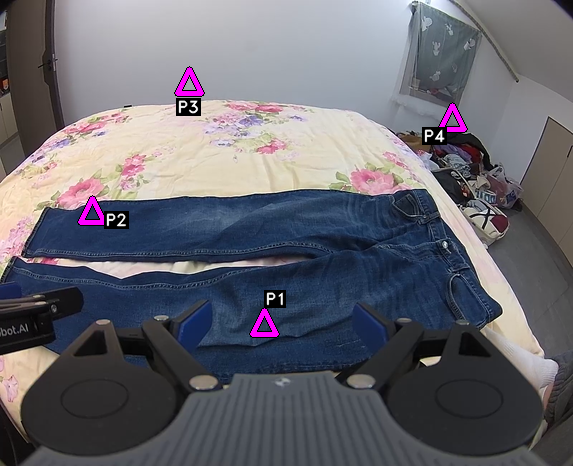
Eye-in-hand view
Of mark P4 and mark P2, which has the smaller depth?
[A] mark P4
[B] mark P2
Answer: [B] mark P2
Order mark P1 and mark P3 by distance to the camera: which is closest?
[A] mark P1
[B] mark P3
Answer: [A] mark P1
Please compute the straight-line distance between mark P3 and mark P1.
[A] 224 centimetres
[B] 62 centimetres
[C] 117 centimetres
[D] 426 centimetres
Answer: [A] 224 centimetres
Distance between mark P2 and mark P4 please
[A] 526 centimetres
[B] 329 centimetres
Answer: [B] 329 centimetres
